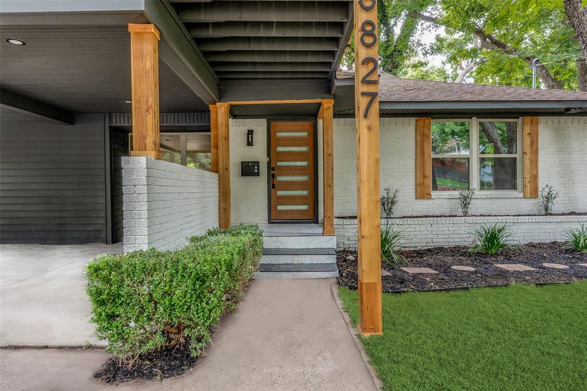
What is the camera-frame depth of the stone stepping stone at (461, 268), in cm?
466.4
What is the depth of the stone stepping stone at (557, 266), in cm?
472.1
